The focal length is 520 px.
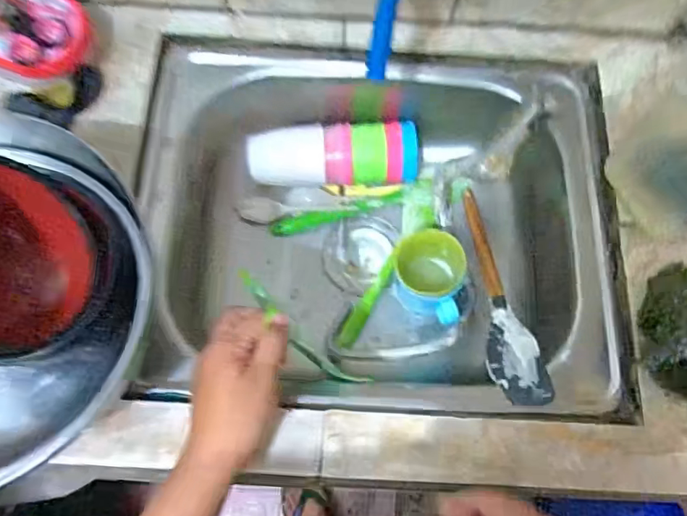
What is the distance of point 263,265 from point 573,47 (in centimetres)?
45.1

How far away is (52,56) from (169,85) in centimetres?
11.4

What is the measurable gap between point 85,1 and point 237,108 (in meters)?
0.189

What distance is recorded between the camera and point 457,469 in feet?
1.507

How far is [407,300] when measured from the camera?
65.0 cm

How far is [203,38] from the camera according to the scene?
58.5 centimetres

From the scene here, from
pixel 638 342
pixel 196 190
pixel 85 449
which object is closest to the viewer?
pixel 85 449

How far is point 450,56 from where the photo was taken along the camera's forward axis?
0.611 metres

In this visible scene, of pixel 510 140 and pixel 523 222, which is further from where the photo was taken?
pixel 523 222

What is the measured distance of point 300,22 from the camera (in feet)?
1.936

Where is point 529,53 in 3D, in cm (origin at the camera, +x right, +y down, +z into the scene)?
(21.3, -23.4, 59.6)

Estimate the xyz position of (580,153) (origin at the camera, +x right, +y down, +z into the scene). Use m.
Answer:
(0.262, -0.116, 0.577)

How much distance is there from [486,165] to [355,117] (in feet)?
0.648

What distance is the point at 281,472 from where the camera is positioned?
45.0 centimetres

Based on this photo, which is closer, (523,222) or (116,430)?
(116,430)

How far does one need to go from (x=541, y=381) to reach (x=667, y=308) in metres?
0.125

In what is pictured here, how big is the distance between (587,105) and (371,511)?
3.155ft

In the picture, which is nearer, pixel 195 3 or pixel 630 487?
pixel 630 487

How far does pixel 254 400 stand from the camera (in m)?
0.377

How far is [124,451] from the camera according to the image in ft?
1.485

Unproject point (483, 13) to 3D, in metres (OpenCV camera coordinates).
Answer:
(0.155, -0.271, 0.579)

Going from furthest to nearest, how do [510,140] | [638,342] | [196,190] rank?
[196,190], [510,140], [638,342]

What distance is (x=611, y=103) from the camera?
57.0 centimetres
